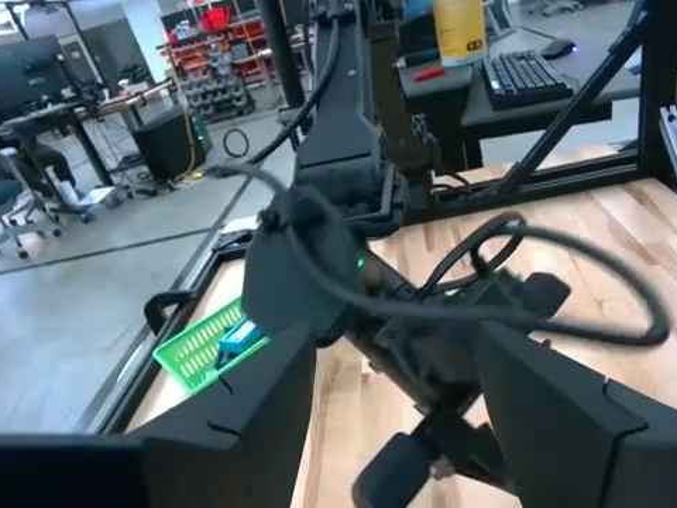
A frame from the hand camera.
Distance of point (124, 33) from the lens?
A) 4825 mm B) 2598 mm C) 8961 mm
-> A)
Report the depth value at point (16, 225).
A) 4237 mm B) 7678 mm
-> A)
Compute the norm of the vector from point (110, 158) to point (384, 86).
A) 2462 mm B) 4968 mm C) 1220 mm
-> B)
